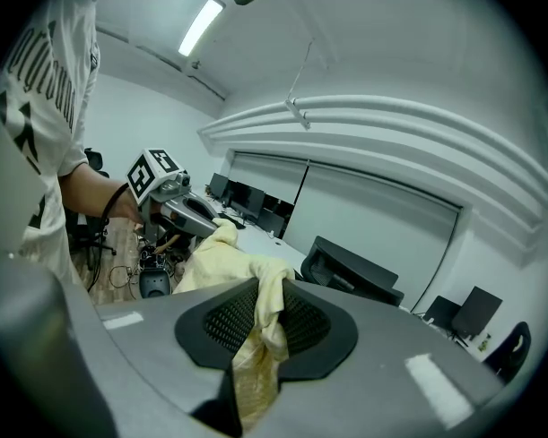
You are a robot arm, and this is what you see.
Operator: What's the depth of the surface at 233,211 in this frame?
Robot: approximately 1.93m
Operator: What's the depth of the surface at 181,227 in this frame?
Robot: approximately 0.19m
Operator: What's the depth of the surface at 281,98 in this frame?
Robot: approximately 1.53m
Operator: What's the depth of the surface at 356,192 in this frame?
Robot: approximately 1.28m
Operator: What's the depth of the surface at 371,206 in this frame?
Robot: approximately 1.19m
